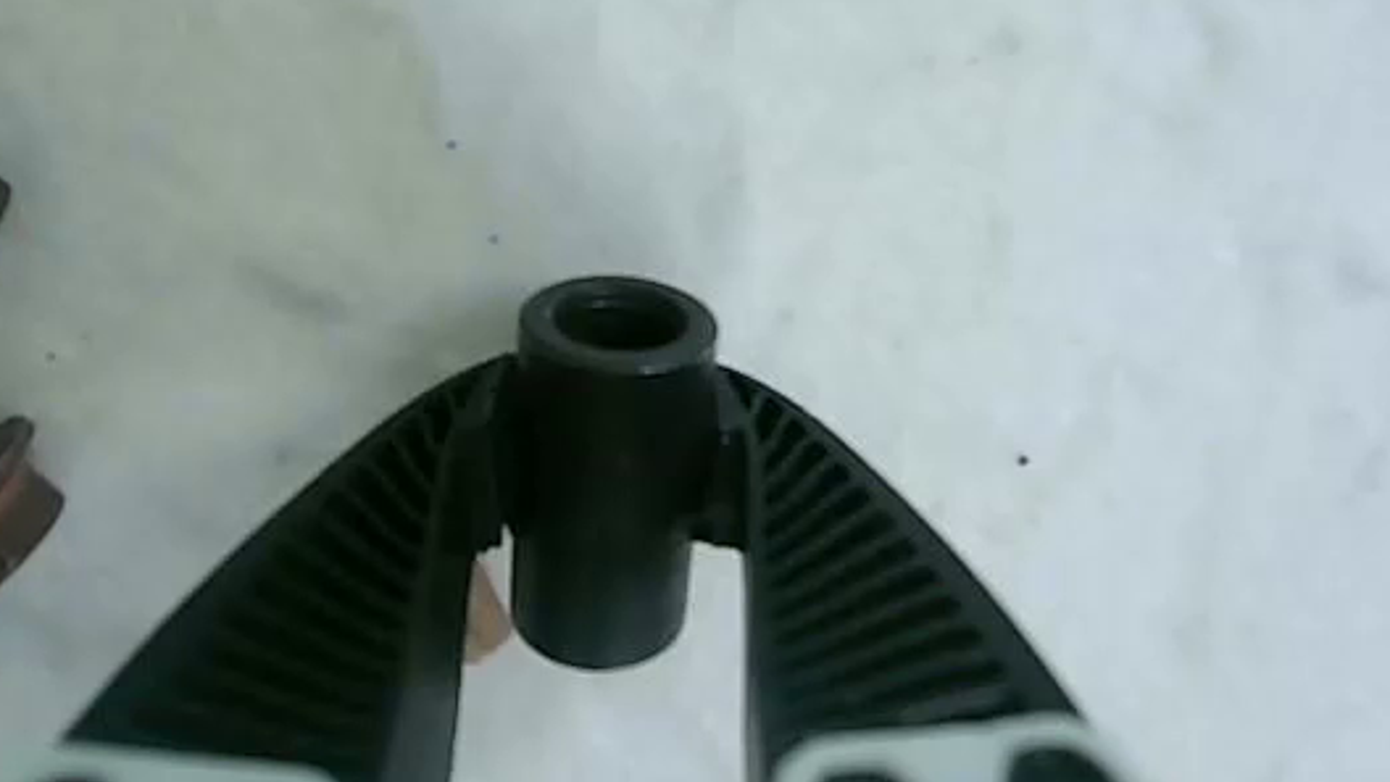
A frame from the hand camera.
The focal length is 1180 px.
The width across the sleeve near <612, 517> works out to 2.1 centimeters.
